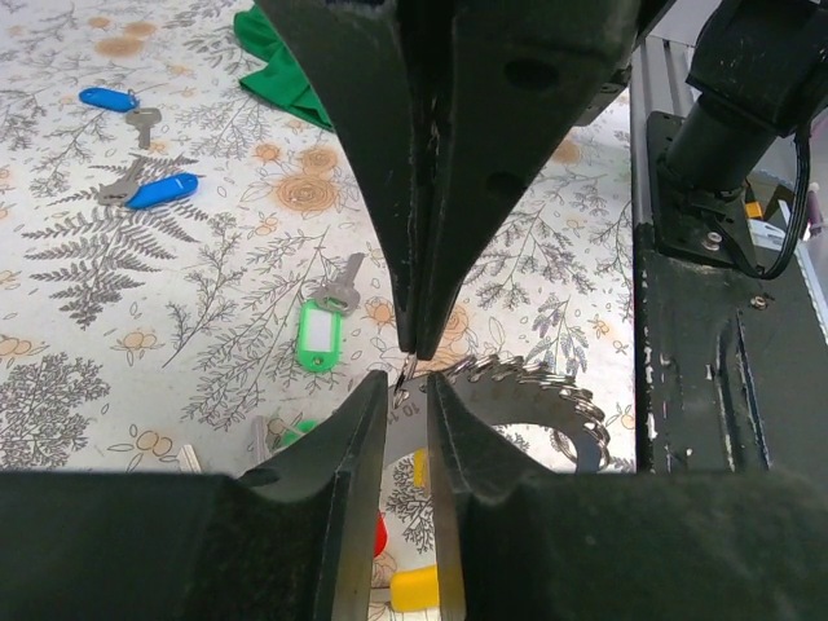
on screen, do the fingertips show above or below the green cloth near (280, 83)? below
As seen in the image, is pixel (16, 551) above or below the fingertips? below
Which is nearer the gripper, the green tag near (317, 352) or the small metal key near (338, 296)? green tag
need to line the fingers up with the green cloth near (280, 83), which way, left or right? left
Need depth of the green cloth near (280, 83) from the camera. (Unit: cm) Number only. 42.2
